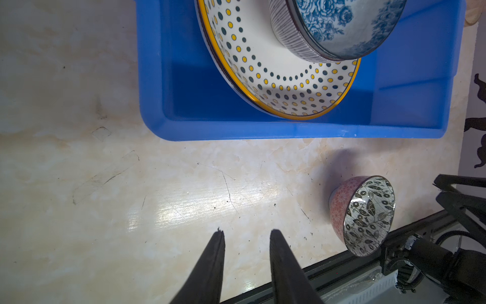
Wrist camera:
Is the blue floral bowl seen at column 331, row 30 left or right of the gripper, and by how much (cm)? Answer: 9.1 cm to the right, approximately.
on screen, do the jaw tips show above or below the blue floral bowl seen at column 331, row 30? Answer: In the picture, the jaw tips are below the blue floral bowl seen at column 331, row 30.
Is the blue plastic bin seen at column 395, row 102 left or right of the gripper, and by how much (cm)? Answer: 24.9 cm to the right, approximately.
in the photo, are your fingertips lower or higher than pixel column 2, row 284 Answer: The fingertips are higher in the photo.
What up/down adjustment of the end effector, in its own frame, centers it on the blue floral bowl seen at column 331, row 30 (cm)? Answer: It's 10.9 cm up in the gripper's frame.
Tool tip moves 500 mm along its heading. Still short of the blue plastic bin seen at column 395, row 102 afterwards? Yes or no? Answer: no
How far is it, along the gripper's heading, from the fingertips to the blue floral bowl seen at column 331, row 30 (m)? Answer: About 0.142 m along the axis.
